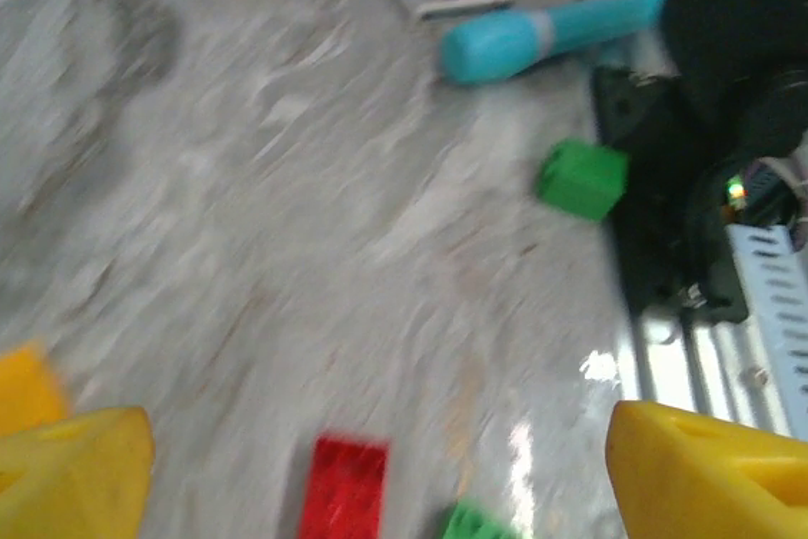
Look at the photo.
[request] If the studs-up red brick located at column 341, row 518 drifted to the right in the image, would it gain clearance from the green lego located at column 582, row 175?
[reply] no
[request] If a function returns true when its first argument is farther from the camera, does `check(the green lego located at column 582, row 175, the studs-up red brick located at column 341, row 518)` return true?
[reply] yes
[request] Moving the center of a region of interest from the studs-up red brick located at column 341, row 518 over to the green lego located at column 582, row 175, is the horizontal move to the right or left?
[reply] right
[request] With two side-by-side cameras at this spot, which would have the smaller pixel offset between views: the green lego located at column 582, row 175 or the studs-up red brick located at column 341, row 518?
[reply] the green lego
